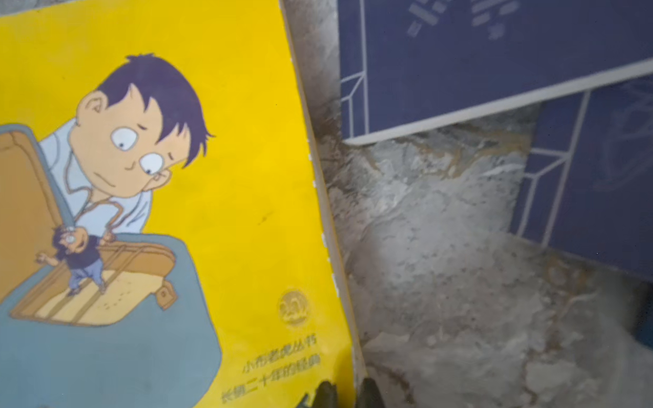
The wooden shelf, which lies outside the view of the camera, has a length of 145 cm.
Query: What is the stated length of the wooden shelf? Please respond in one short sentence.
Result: The stated length of the wooden shelf is 145 cm.
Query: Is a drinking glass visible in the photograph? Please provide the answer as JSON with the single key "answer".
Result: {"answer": "no"}
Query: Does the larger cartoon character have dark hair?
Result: Yes, it does.
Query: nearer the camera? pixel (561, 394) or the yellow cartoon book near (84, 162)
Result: pixel (561, 394)
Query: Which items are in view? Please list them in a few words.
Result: Yellow illustrated book, two dark blue books, grey marbled surface, dark gripper tips
